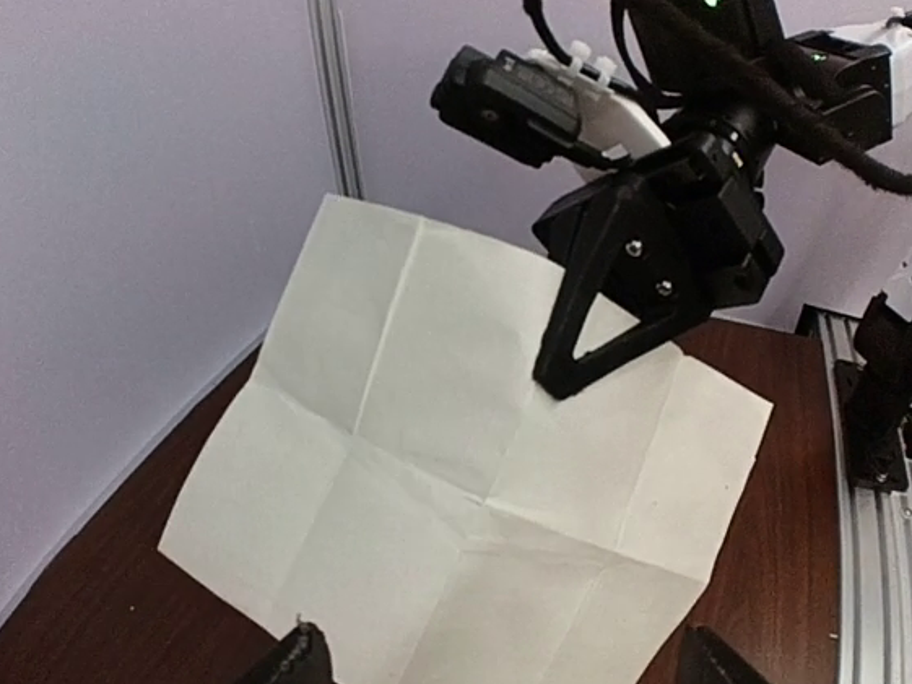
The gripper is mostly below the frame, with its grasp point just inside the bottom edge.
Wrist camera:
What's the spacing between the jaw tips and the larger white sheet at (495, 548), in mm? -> 102 mm
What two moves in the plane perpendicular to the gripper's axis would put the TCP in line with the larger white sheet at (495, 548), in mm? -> 3 mm to the left, 52 mm down
